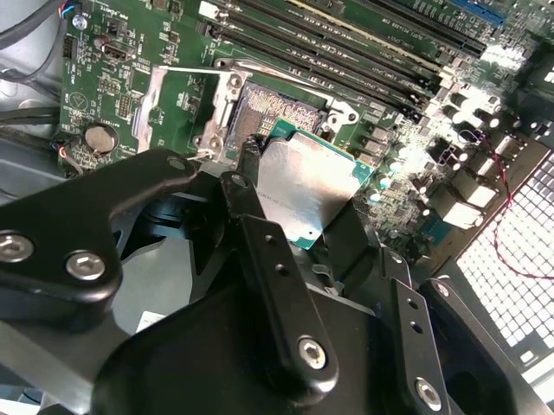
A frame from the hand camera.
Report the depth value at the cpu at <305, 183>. Around 14.4 cm.
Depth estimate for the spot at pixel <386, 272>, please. 11.1 cm or so.
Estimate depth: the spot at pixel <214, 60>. It's about 21.8 cm away.
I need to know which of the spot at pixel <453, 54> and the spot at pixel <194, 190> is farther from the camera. Probably the spot at pixel <453, 54>.
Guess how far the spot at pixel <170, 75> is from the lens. 22.3 cm.
